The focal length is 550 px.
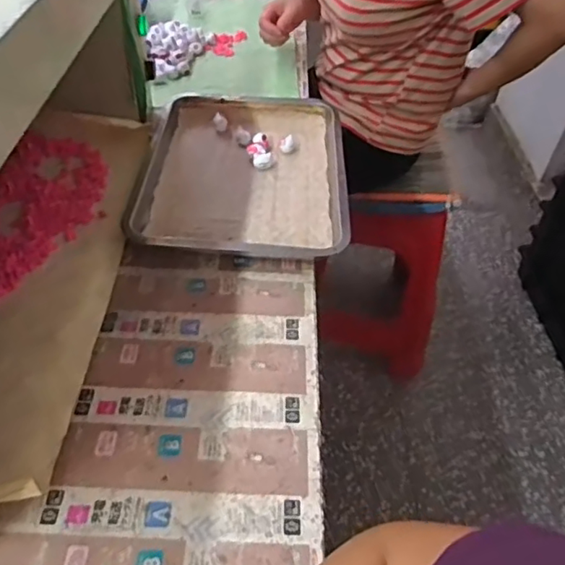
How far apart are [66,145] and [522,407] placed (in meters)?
1.11

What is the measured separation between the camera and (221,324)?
57.5 cm

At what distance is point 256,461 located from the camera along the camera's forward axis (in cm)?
47.1

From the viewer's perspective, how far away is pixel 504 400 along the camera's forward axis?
4.266 feet

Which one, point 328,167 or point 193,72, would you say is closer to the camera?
point 328,167

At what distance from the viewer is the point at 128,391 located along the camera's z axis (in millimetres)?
515

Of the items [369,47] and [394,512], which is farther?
[394,512]

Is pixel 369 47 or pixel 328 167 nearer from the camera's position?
pixel 328 167

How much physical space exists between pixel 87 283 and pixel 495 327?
3.804 feet

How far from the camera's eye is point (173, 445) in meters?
0.48

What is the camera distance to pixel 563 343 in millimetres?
1382

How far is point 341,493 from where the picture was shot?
3.805 ft

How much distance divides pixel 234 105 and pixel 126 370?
478 mm

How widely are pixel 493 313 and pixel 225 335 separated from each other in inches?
43.97

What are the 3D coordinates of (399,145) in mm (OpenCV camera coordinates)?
(206, -243, 986)

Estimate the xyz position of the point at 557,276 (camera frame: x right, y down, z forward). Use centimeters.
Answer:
(66.3, -1.5, 136.2)

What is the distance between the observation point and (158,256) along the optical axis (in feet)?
2.11

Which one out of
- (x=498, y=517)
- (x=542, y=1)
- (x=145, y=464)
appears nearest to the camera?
(x=145, y=464)

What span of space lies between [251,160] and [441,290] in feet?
3.12

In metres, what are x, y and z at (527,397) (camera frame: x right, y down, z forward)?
(0.564, 0.263, 1.303)

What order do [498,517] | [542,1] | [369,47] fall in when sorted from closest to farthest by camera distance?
[542,1]
[369,47]
[498,517]

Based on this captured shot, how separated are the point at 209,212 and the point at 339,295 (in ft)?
3.27

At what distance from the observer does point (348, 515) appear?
1.14 meters
